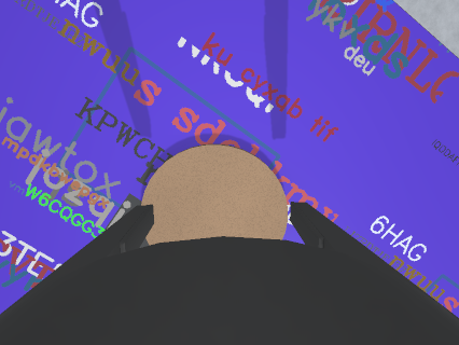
Prompt: how do i move the hand so it points straight at the coaster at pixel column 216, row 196, left/right and up/down
I need it in millimeters. Count right and down as positive.
Response: -4, 0

Prompt: Report the horizontal and vertical correction that brings the gripper in line with the spot at pixel column 182, row 80. I need it in millimeters. Count right and down as positive.
Response: -25, -75

Prompt: how far are the fingertips from the spot at pixel column 72, row 106? I need it in millimeters.
Response: 115

Prompt: Does the TCP fall short of the coaster after 11 mm along its heading? Write 1 for yes and 0 for no.
Response: 1

Prompt: How far forward, along the gripper's axis, is the spot at pixel column 182, row 80 from the tips of the jaws? I need it in millimeters.
Response: 25

